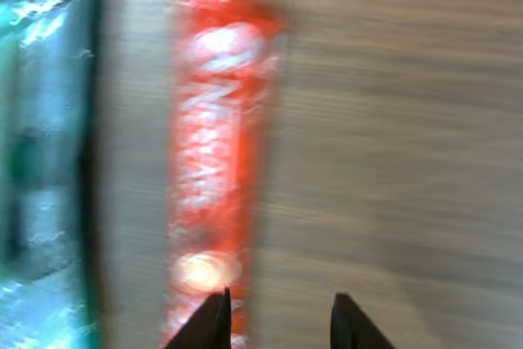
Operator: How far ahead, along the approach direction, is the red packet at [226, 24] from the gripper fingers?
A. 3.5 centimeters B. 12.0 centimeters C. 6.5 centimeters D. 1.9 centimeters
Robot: C
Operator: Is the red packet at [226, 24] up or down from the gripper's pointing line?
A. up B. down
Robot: A
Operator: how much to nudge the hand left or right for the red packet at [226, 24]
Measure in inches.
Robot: 0.7 inches left
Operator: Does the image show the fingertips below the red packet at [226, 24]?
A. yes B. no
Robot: A
